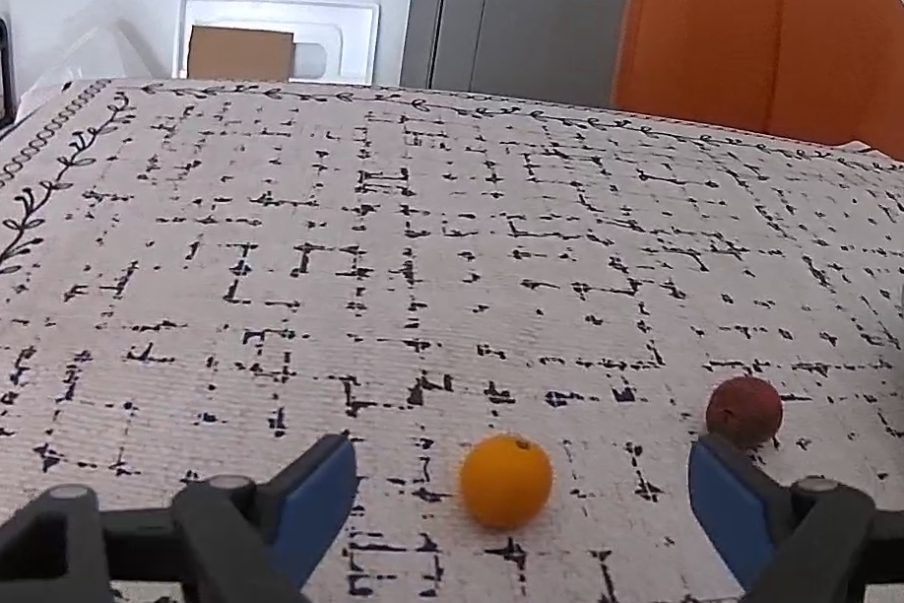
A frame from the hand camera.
I need the small dark red fruit located at [742, 409] at the small orange fruit located at [508, 476]. Do I move it left or right in the picture? -> left
Is the small orange fruit located at [508, 476] narrow enough to fit between fingers that open to 4.1 centimetres? (yes/no) -> yes
